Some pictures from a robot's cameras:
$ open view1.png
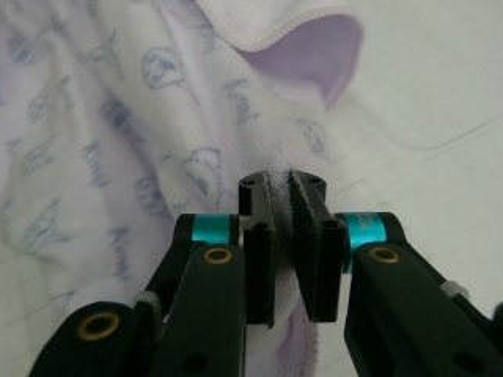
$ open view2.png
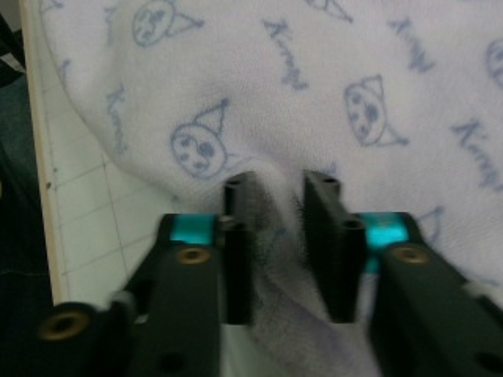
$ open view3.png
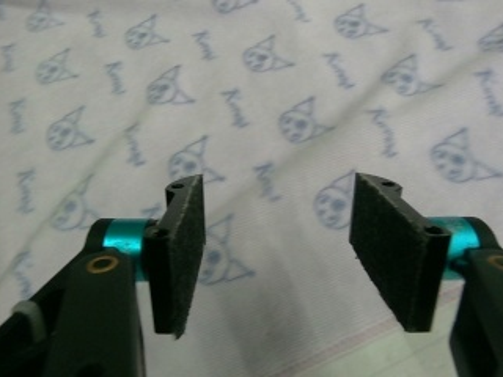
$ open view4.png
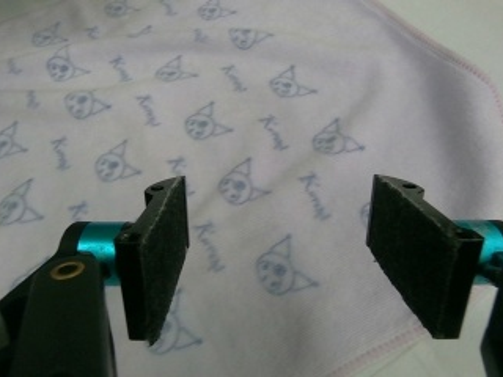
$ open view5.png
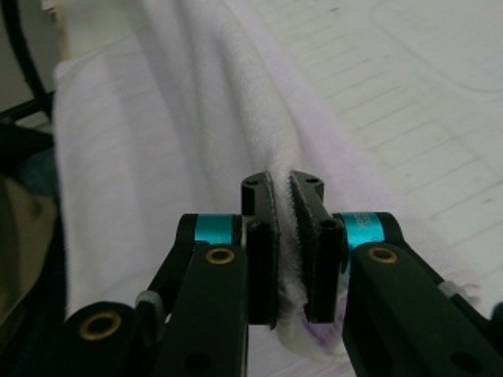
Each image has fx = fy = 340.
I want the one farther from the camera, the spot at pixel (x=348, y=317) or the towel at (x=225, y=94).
The towel at (x=225, y=94).
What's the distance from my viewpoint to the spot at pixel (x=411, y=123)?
237 mm.
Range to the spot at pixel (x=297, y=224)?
104 mm.
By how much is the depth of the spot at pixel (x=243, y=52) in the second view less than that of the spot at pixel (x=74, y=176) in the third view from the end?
63 mm.
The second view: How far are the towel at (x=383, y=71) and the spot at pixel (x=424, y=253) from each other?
71 mm.
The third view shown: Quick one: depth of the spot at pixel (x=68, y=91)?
200 mm.
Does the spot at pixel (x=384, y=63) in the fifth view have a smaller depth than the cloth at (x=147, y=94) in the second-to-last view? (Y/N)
N.
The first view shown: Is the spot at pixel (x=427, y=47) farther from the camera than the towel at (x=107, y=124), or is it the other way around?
The spot at pixel (x=427, y=47).
